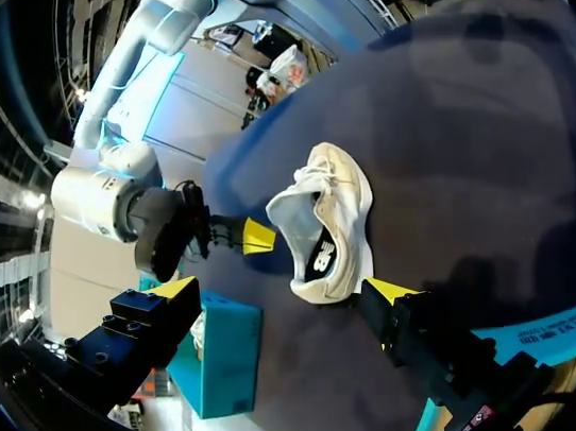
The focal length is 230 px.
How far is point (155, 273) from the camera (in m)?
0.20
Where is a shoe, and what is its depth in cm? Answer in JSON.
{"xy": [319, 214], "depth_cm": 28.7}
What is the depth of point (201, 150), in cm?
234.8
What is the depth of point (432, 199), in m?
0.27
